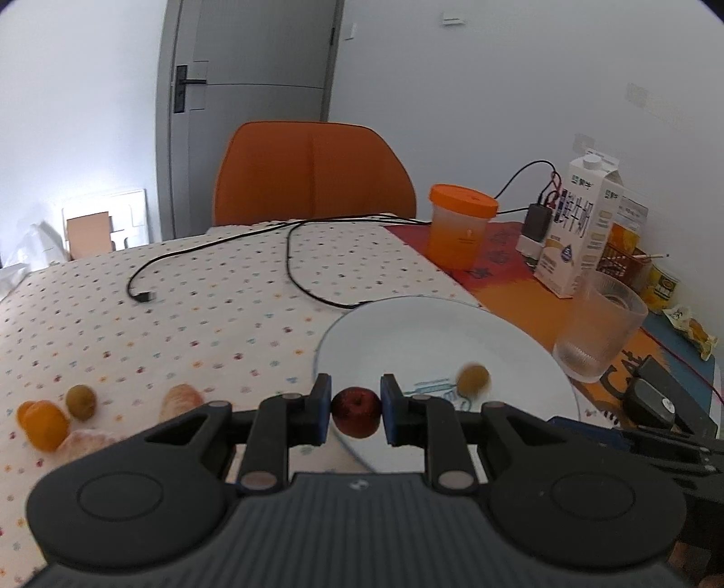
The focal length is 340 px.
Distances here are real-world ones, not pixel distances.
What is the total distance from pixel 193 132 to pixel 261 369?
1.518 metres

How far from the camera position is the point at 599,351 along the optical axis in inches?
10.90

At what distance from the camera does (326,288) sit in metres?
0.385

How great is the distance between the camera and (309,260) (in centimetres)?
42.9

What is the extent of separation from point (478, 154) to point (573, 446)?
103.3 cm

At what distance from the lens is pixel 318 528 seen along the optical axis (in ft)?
0.153

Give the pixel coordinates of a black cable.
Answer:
[287, 255]

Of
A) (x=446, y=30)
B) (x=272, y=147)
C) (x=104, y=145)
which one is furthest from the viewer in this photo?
(x=104, y=145)

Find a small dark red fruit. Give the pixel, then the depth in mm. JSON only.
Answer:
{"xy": [356, 411], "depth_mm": 125}

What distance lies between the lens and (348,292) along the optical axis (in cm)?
38.3

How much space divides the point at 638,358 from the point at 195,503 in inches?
20.66

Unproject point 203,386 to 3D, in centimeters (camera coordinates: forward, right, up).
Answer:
(24.0, -12.3, -6.6)

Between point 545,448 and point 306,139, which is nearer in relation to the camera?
point 545,448

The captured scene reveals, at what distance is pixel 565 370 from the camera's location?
0.310 meters

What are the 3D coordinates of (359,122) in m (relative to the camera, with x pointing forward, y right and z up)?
(1.390, 0.001, 0.824)

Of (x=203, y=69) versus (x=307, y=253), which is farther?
(x=203, y=69)

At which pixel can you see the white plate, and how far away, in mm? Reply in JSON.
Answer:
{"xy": [407, 335], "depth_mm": 302}

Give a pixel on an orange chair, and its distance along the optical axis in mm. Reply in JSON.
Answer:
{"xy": [312, 172], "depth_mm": 743}

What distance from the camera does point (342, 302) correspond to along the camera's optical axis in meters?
0.365

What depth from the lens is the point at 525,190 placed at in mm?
818

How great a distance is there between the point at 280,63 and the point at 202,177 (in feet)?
2.276
